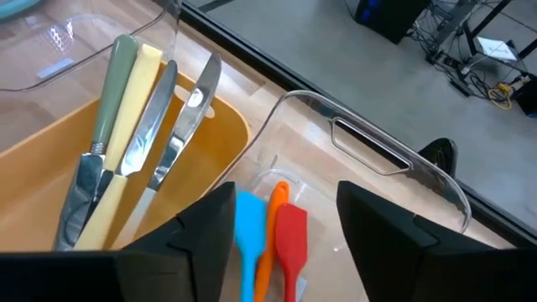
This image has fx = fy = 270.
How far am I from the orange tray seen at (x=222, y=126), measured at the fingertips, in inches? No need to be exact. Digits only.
6
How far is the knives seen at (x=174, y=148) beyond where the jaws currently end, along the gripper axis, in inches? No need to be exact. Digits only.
4
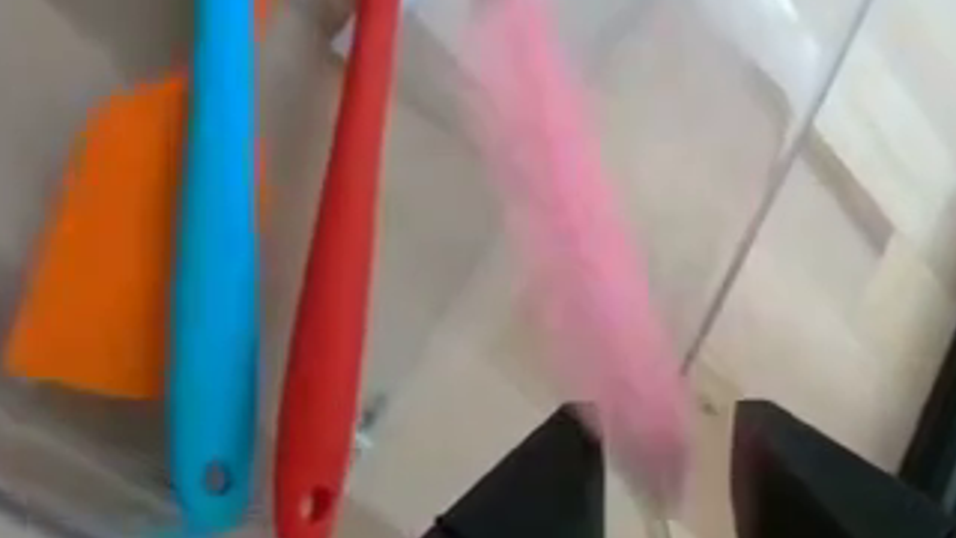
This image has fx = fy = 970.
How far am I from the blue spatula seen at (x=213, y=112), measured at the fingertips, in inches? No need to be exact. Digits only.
5
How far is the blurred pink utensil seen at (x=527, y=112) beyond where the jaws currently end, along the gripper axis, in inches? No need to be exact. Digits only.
6
